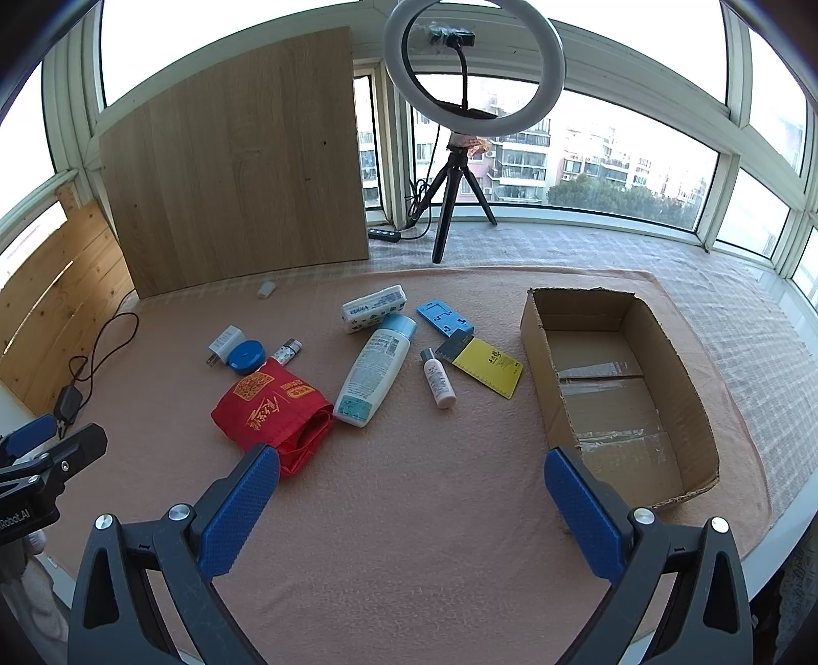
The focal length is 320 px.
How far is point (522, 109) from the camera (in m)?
0.306
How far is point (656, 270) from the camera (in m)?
0.489
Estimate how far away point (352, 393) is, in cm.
30.6
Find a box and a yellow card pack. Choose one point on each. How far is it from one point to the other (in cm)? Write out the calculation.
Box: pixel (617, 396), depth ≈ 30.4 cm
Yellow card pack: pixel (467, 352), depth ≈ 35.6 cm
Gap across the image ≈ 18.1 cm
Depth gap = 35.6 - 30.4 = 5.2 cm
Distance = √(gap across the image² + depth gap²) = √(18.1² + 5.2²) = 18.8 cm
